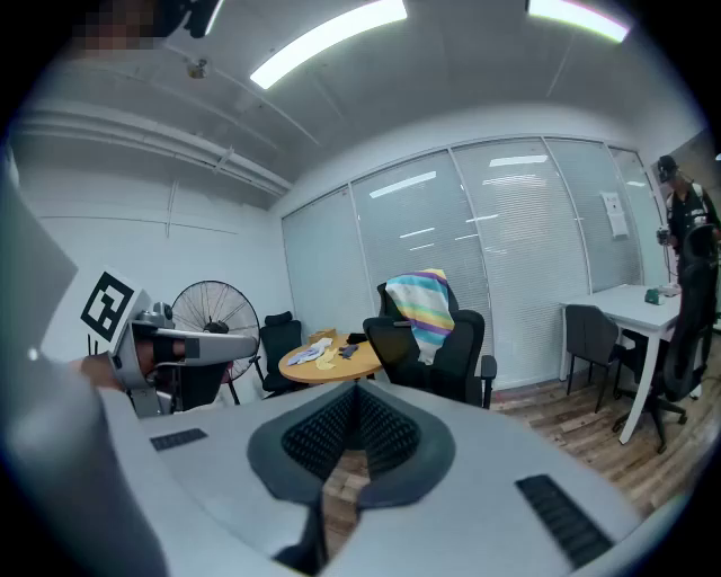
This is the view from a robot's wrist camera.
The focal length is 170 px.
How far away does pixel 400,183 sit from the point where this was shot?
About 144.8 centimeters
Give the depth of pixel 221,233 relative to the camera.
About 152.7 centimeters
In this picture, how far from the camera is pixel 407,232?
About 148.0 centimeters
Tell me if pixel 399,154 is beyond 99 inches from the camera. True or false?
False
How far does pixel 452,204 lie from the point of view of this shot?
About 129.6 centimeters
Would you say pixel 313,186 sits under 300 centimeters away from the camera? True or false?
True
